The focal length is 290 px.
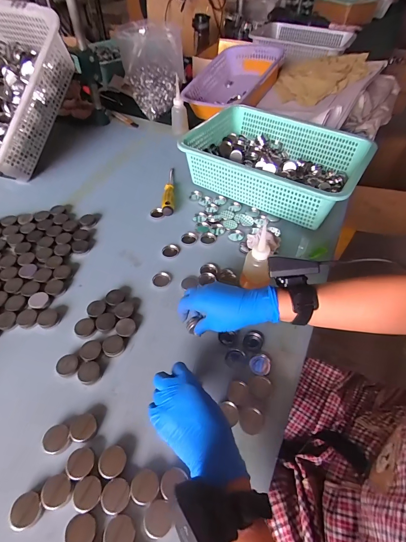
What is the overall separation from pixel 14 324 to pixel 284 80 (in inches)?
44.28

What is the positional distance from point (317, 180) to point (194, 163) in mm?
322

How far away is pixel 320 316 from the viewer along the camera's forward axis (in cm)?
39.5

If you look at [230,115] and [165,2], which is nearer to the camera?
[230,115]

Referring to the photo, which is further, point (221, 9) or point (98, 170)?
point (221, 9)

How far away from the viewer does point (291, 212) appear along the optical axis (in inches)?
25.57

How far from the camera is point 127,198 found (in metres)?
1.060

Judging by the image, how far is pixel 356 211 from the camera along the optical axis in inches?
45.77

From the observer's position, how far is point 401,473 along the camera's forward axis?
252 mm

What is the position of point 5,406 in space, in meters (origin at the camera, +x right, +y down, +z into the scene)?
(-0.286, 0.196, 0.417)

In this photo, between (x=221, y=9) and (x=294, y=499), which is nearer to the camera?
(x=294, y=499)

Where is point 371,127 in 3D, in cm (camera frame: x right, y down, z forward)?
(51.2, -43.7, 87.7)

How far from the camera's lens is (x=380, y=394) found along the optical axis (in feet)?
1.597

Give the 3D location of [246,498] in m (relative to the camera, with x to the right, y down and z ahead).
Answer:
(0.042, 0.217, 0.276)

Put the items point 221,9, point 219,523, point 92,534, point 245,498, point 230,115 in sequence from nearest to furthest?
point 219,523
point 245,498
point 92,534
point 230,115
point 221,9

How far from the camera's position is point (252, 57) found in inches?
43.14

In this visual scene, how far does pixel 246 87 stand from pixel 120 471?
1273 mm

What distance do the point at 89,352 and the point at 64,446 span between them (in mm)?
128

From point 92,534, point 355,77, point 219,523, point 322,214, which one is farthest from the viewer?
point 355,77

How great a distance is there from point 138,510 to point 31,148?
0.807m

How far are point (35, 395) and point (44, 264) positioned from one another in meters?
0.256

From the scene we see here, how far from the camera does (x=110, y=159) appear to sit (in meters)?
1.027

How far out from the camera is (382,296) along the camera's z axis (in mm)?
367
